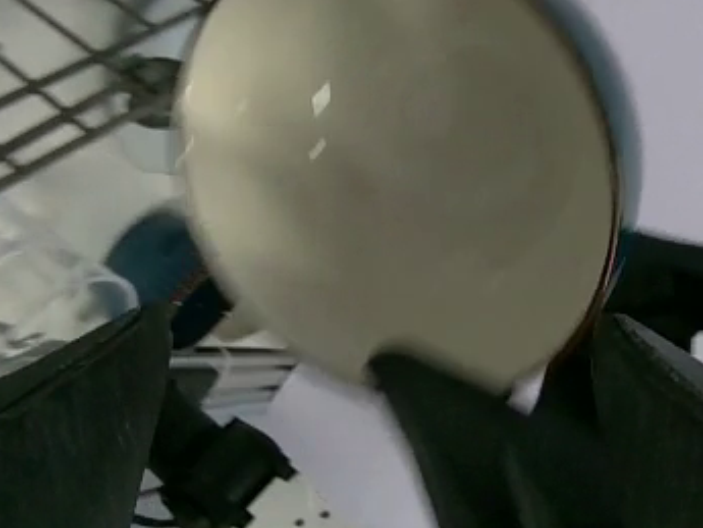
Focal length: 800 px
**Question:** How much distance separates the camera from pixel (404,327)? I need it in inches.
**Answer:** 7.6 inches

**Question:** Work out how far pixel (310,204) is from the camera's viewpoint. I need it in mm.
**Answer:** 201 millimetres

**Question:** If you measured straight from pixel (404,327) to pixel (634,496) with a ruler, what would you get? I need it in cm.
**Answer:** 8.2 centimetres

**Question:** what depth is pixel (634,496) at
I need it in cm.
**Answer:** 11.9 centimetres

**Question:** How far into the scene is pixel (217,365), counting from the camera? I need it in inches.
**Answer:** 30.3 inches

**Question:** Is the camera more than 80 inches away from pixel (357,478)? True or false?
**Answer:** false

